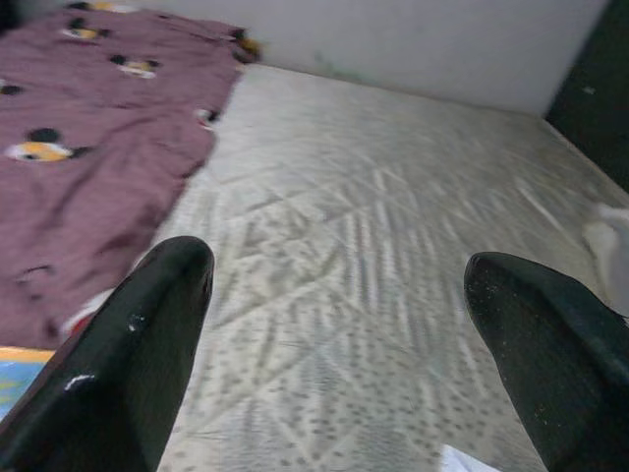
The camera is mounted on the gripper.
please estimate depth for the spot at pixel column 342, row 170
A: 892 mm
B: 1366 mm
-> A: 892 mm
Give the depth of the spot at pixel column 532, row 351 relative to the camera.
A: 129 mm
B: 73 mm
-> B: 73 mm
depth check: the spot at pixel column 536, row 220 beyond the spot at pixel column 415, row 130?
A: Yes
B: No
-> B: No
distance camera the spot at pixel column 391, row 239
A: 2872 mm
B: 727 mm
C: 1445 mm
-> B: 727 mm
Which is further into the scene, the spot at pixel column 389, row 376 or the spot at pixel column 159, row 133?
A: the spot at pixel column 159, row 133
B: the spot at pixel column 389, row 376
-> A: the spot at pixel column 159, row 133
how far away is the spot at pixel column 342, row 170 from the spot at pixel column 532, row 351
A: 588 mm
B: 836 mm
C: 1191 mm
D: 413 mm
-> B: 836 mm
